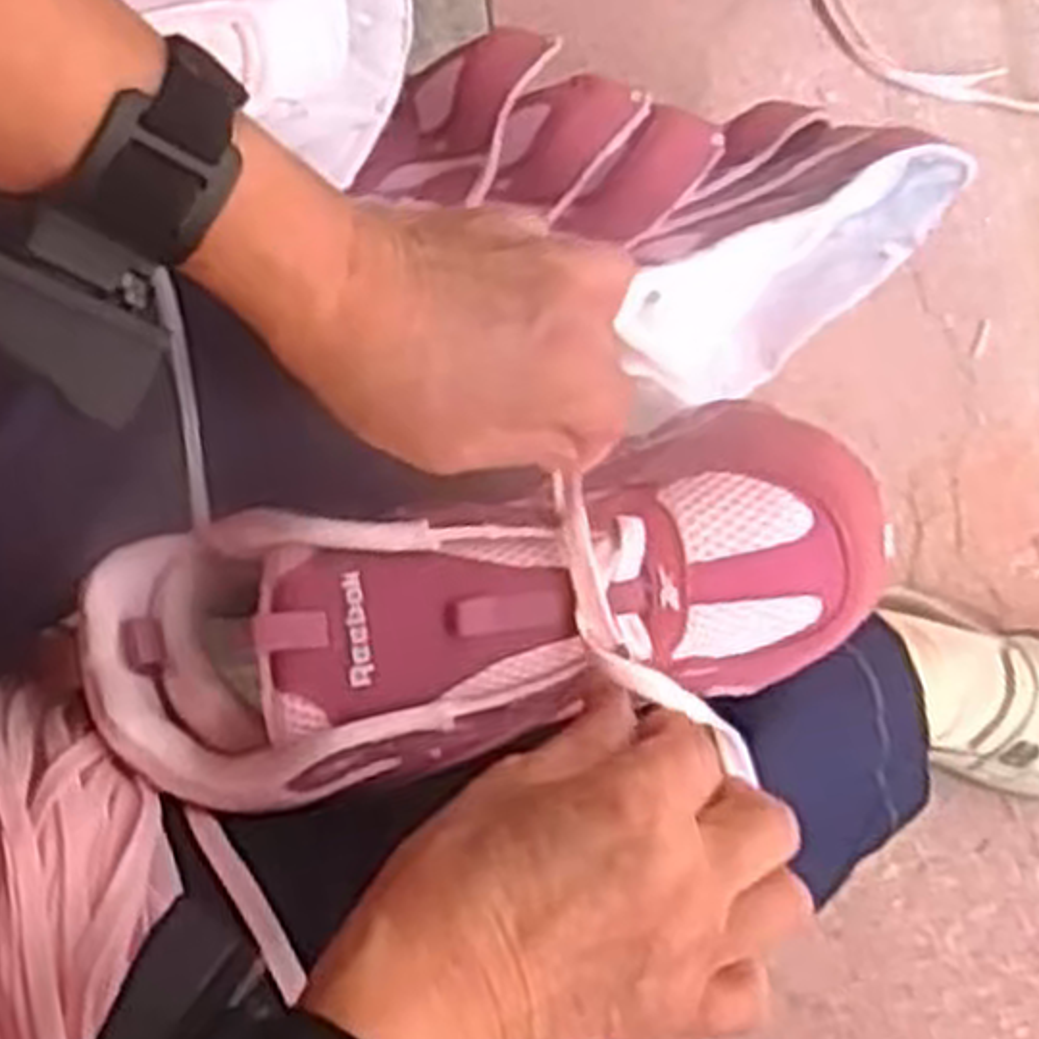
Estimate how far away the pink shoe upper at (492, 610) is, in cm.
47.7
